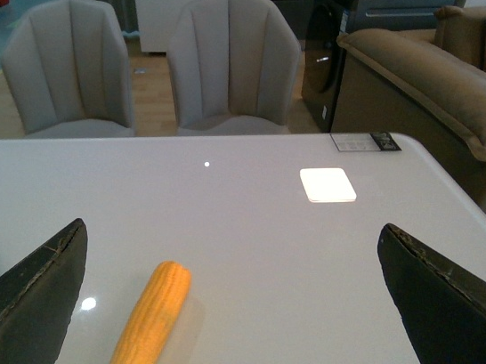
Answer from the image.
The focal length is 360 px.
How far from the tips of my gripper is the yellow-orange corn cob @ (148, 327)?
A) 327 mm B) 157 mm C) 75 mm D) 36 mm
A) 327 mm
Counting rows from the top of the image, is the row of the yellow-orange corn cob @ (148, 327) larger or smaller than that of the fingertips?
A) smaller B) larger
B) larger
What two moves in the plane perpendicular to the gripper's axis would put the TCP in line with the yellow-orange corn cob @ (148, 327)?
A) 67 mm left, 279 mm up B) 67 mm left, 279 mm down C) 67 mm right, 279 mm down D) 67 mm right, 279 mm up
B) 67 mm left, 279 mm down
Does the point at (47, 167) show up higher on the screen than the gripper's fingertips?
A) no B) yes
B) yes
